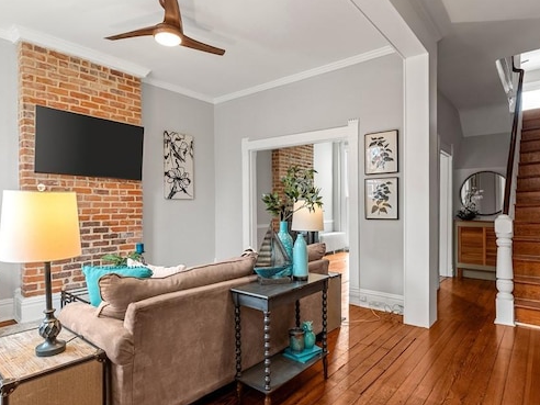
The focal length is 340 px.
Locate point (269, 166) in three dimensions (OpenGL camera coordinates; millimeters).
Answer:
(-19, 703, -6510)

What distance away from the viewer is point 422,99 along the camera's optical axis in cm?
326

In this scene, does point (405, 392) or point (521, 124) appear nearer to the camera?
point (405, 392)

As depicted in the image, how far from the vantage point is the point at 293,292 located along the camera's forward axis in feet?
6.79

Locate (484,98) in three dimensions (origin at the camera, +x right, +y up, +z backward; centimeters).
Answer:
(328, 160, -527)

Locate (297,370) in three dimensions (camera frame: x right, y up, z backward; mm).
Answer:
(170, -1034, -2078)

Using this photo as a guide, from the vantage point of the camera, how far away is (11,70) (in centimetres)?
330

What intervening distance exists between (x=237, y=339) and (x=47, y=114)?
3.00 metres

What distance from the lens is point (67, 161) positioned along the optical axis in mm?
3476

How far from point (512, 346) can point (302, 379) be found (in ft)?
6.10

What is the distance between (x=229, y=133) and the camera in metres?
5.24

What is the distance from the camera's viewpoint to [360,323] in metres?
3.37

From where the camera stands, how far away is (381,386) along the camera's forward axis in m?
2.22

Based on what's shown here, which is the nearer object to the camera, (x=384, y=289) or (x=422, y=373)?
(x=422, y=373)

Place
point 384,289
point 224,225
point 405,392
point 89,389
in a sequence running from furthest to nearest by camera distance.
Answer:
1. point 224,225
2. point 384,289
3. point 405,392
4. point 89,389

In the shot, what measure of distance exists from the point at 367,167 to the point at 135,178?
9.15ft

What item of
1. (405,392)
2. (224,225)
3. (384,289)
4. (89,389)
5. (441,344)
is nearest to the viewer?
(89,389)

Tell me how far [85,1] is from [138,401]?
9.95 feet

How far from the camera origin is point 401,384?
88.4 inches

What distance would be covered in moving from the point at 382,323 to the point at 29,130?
401cm

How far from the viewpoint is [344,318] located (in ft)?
11.5

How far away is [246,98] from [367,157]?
2.15 m

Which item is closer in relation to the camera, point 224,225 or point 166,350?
point 166,350
